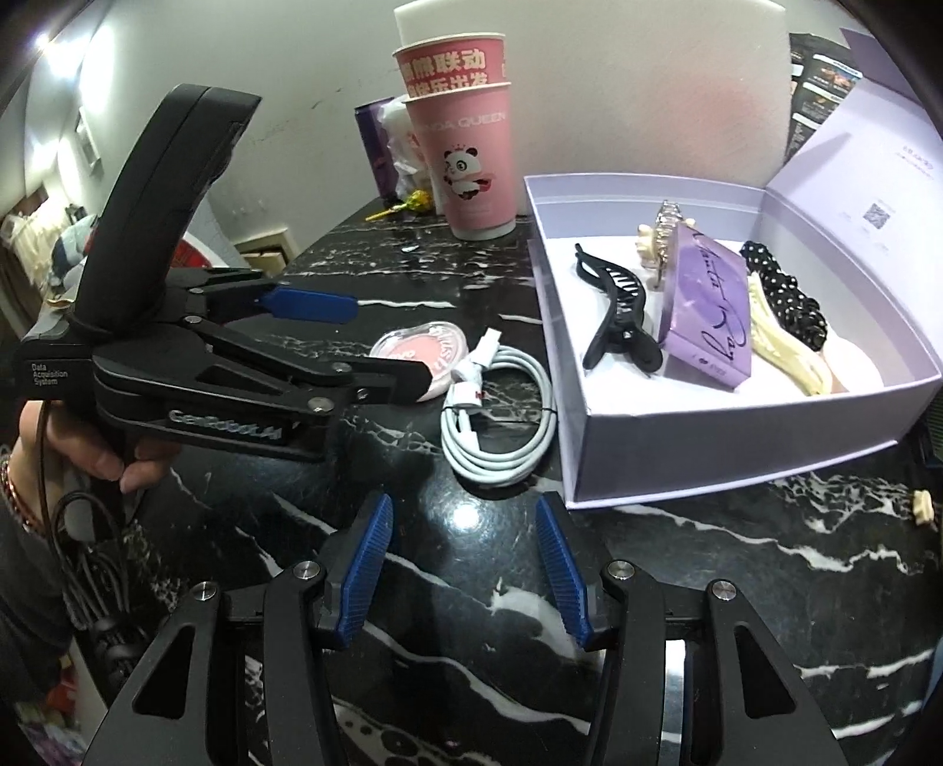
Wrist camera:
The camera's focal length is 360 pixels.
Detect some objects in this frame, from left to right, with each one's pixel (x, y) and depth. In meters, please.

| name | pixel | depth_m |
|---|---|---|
| purple small box | [375, 139] | 0.354 |
| white coiled cable | [461, 448] | 0.146 |
| pink paper cup | [464, 136] | 0.212 |
| black hair clip | [621, 330] | 0.162 |
| purple small box | [705, 322] | 0.140 |

